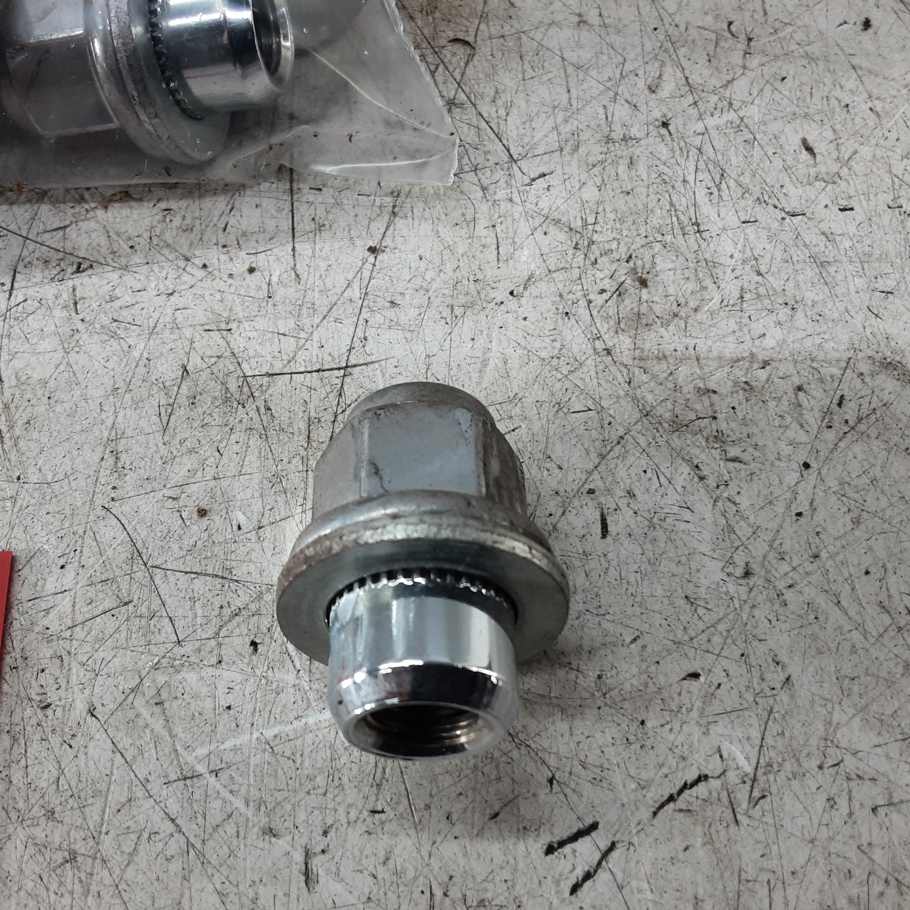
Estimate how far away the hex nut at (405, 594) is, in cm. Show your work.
Opposite edges: (422, 382), (422, 759)
Real size ≈ 4.1 cm
Size in pixels = 759 - 382 = 377 px
Focal length ≈ 950 px
Depth = focal length * real size / size in pixels = 950 * 4.1 / 377 = 10.3 cm
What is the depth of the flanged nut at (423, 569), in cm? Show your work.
Opposite edges: (423, 382), (423, 757)
Real size ≈ 4.1 cm
Size in pixels = 757 - 382 = 375 px
Depth = focal length * real size / size in pixels = 950 * 4.1 / 375 = 10.4 cm
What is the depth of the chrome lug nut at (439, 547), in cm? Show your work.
Opposite edges: (423, 381), (423, 759)
Real size ≈ 4.1 cm
Size in pixels = 759 - 381 = 378 px
Depth = focal length * real size / size in pixels = 950 * 4.1 / 378 = 10.3 cm
